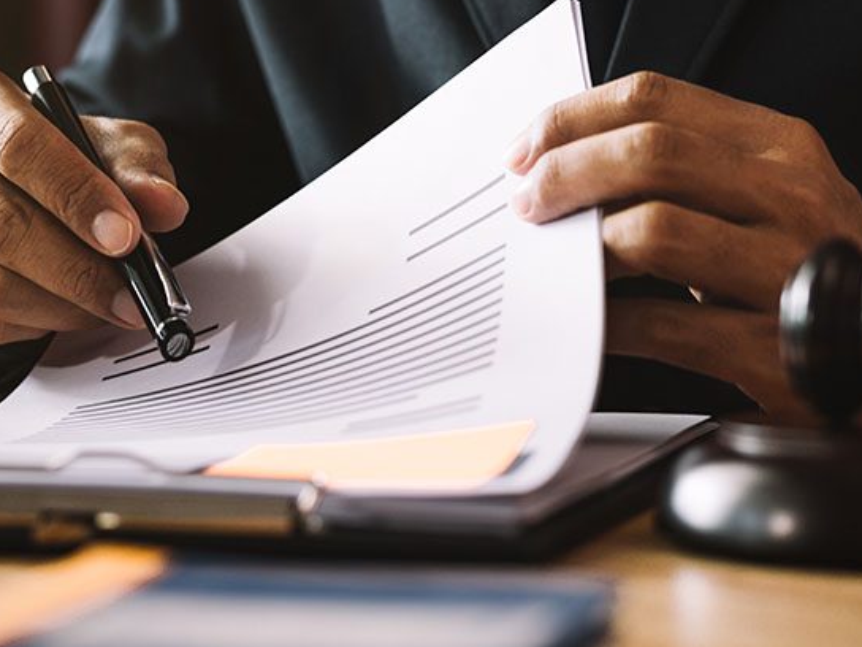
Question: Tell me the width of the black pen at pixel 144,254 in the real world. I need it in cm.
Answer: Just about 1.3 cm.

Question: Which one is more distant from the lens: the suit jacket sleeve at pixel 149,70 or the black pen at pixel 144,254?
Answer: The suit jacket sleeve.

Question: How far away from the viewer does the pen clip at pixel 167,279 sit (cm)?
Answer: Estimated at 88.5 cm.

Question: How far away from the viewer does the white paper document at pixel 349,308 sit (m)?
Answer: The camera is 0.845 m from the white paper document at pixel 349,308.

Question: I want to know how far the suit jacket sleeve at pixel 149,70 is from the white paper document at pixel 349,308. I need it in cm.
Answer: Around 46.1 cm, point to point.

